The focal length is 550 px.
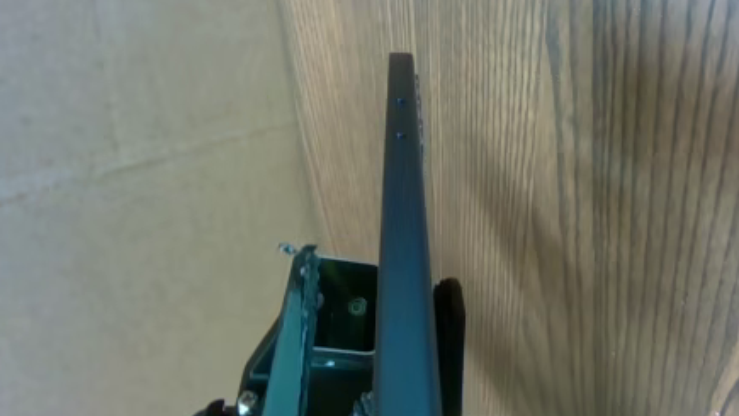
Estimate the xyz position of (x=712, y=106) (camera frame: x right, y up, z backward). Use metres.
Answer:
(0.137, 0.041, -0.208)

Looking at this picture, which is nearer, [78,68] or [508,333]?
[508,333]

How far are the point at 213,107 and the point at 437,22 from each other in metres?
0.211

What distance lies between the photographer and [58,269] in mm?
426

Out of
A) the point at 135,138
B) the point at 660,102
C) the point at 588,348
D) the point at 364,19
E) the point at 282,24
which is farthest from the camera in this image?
the point at 282,24

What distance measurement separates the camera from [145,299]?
0.474 metres

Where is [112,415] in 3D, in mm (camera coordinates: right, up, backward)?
(-222, -181, -494)

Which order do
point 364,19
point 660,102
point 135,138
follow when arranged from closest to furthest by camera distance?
1. point 660,102
2. point 364,19
3. point 135,138

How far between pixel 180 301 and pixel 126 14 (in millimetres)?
234

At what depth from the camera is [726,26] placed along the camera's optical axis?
0.640 feet

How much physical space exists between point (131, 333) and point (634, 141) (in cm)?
42.0

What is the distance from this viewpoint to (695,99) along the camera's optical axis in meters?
0.212

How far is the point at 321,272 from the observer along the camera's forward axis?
0.784 ft

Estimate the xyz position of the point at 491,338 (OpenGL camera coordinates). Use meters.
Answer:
(0.088, -0.093, -0.382)

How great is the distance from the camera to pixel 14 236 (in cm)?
40.2

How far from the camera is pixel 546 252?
309 millimetres

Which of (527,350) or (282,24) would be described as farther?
(282,24)

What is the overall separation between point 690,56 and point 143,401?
50.2 centimetres

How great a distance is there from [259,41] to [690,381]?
38.3 centimetres

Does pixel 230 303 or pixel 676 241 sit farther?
pixel 230 303

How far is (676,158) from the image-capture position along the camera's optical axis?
227 millimetres

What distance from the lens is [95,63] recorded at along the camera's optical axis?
395mm

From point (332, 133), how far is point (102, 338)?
250 mm
